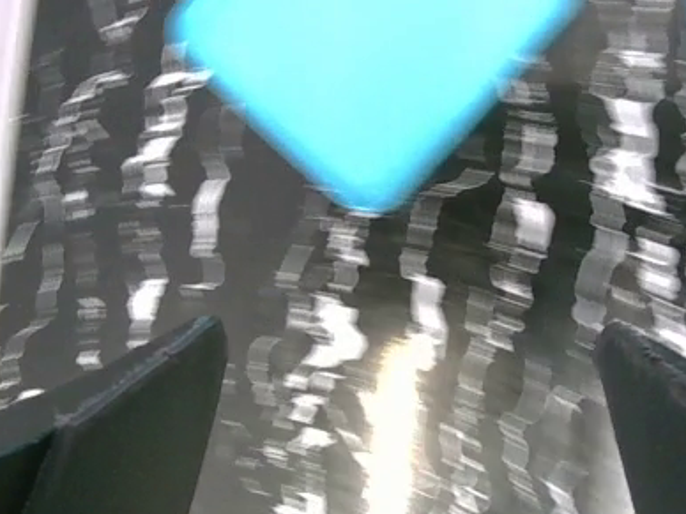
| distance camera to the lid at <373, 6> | 41.1 cm. |
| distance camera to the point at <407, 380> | 39.1 cm. |
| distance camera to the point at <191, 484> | 13.5 cm. |
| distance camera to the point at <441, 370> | 38.6 cm. |
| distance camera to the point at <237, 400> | 42.0 cm. |
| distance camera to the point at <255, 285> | 42.2 cm. |
